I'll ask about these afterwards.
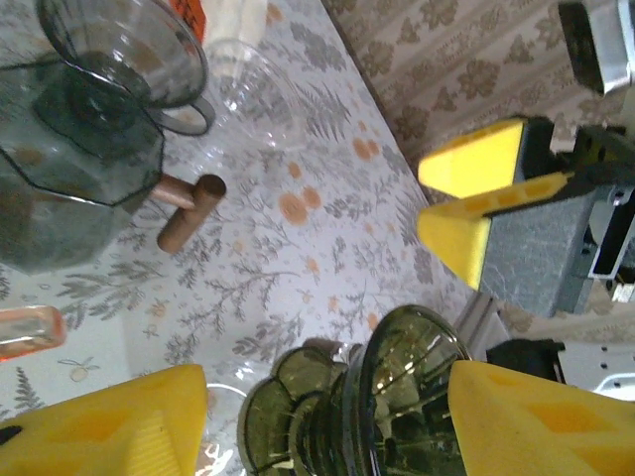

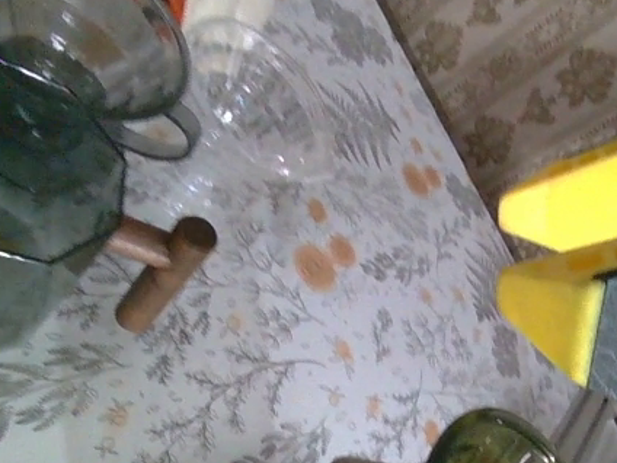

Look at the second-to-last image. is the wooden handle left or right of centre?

left

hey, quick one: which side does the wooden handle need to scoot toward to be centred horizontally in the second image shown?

right

